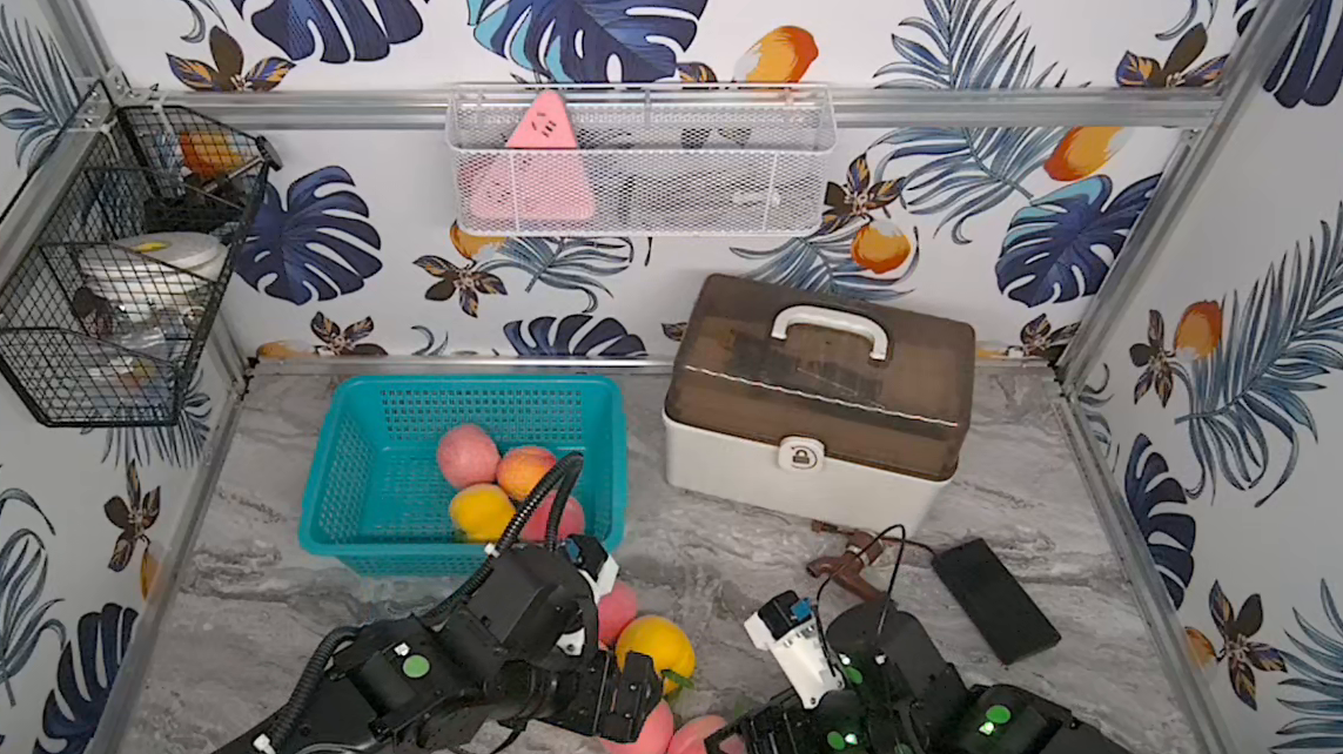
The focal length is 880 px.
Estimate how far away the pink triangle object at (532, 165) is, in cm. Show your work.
True size ≈ 11.4 cm
Edges: (532, 108), (532, 222)
Size in pixels = 222 - 108 = 114 px
Distance from the camera = focal length · true size / size in pixels = 880 · 11.4 / 114 = 88.0 cm
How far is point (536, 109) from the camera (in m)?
0.903
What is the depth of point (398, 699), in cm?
51.5
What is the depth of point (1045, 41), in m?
0.917
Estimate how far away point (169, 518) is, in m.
1.121
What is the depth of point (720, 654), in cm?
96.4
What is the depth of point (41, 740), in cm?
86.3
